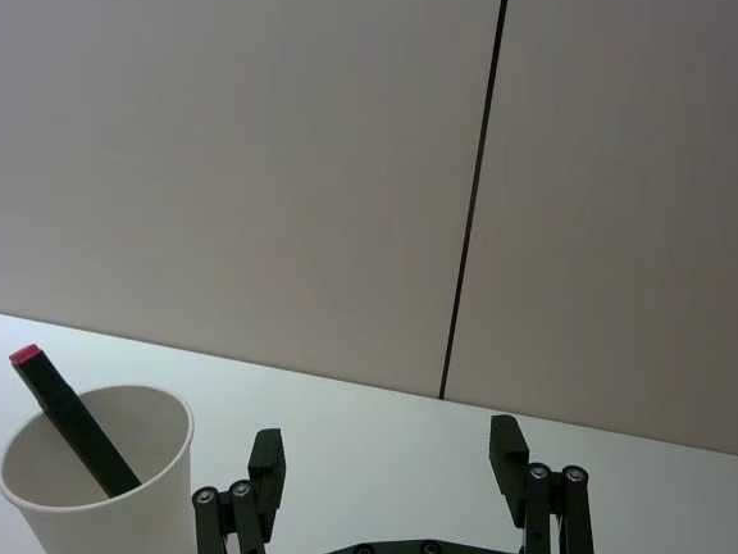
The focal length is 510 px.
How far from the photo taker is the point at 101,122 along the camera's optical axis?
426 millimetres

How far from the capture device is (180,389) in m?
0.47

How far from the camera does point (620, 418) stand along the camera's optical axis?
43.8 cm

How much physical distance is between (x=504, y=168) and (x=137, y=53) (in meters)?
0.29

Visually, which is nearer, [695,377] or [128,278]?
[695,377]

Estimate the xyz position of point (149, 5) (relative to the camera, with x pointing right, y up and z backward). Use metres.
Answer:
(-0.161, 0.199, -0.374)

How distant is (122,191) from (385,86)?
0.26 metres

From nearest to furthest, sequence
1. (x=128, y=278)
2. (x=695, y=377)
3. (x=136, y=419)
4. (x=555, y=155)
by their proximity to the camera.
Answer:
(x=136, y=419) < (x=555, y=155) < (x=695, y=377) < (x=128, y=278)

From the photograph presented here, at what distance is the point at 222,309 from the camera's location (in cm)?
48.6

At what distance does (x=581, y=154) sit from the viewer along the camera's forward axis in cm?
35.1

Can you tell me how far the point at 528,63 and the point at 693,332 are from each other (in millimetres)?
244

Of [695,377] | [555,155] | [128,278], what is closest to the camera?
[555,155]

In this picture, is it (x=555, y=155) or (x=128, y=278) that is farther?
(x=128, y=278)

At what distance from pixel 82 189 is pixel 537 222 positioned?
1.306 ft

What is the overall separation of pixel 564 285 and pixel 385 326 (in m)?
0.15

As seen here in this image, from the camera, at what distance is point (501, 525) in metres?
0.36

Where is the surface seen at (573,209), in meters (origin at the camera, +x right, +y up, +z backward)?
(0.150, 0.049, -0.369)

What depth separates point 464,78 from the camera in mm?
347

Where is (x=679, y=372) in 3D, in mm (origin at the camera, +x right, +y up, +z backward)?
(255, -79, -406)

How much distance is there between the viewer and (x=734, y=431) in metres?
0.42

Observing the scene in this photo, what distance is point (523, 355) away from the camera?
43.3cm

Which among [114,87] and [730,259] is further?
[114,87]

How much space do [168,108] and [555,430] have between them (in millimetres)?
427
